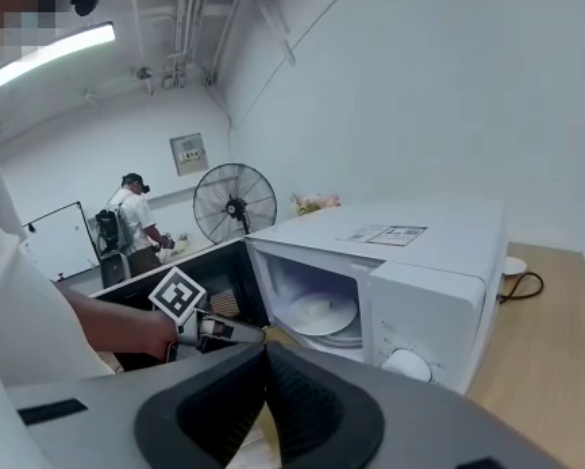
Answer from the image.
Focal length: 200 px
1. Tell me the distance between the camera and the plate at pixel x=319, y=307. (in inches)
16.7 inches
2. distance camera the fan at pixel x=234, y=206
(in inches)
69.0 inches
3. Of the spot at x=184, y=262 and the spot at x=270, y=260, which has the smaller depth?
The spot at x=184, y=262
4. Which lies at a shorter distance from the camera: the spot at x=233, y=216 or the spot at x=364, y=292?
The spot at x=364, y=292
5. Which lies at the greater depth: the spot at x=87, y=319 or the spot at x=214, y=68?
The spot at x=214, y=68
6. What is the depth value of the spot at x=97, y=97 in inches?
67.5 inches
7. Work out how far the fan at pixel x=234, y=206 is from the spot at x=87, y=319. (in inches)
63.6 inches
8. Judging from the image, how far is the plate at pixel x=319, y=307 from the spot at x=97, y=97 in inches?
139.2 inches
